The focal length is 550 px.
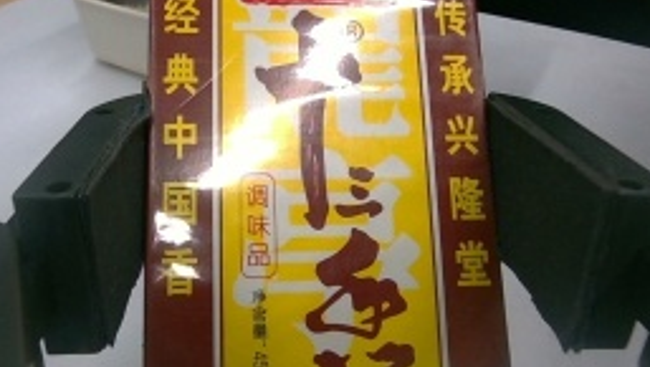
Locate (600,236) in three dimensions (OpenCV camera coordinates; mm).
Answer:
(32, 6, 66)

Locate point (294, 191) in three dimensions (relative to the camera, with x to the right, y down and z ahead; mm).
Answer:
(-5, 1, 82)

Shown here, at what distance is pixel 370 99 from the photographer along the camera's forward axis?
0.284ft

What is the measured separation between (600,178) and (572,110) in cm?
29.8

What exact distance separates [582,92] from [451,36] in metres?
0.305

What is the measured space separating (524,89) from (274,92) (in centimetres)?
30.6

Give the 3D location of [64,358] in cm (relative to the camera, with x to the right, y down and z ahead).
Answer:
(-9.3, 6.2, 18.9)

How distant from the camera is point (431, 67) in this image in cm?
8.9

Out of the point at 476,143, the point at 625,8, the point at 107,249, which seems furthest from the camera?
the point at 625,8

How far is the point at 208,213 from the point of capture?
8.0cm

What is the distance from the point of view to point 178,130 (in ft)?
0.267

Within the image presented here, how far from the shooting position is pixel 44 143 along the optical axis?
0.285 metres

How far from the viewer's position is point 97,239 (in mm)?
63

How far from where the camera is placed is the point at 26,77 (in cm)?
33.8

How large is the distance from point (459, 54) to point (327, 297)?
44 millimetres

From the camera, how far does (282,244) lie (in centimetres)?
8.1

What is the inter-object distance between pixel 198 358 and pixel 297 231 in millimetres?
23

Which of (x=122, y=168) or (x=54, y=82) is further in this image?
(x=54, y=82)

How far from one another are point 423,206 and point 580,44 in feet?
1.257

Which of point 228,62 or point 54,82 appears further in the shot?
point 54,82

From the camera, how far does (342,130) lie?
8.5cm

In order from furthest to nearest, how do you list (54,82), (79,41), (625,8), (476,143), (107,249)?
(625,8) > (79,41) > (54,82) > (476,143) > (107,249)

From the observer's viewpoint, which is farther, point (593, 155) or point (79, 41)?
point (79, 41)
